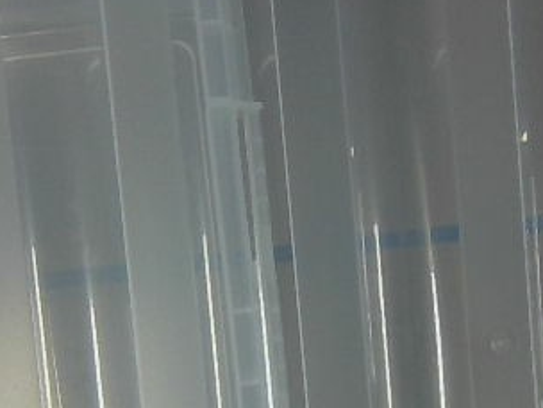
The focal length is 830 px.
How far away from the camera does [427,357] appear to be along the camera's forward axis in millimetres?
478

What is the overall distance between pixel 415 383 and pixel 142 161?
205 mm

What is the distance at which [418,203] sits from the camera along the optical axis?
0.480 m

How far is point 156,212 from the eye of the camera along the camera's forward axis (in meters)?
0.492

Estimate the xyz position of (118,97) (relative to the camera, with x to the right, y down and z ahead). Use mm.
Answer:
(-86, -60, 495)

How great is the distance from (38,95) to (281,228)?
157mm

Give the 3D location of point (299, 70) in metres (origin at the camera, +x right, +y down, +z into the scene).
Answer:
(0.016, -0.077, 0.488)

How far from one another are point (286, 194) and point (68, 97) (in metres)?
0.135

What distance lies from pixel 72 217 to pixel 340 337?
16.9cm

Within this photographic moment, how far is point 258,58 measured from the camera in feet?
1.608

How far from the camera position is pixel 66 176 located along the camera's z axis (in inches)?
19.60

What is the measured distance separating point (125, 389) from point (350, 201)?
0.171m

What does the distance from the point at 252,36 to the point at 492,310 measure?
0.692ft

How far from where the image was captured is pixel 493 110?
0.477 m

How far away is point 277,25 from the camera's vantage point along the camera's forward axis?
48.9cm

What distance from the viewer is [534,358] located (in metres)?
0.472

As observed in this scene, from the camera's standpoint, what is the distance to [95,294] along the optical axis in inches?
19.49

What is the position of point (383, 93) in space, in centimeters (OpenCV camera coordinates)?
(6.5, -6.4, 48.3)
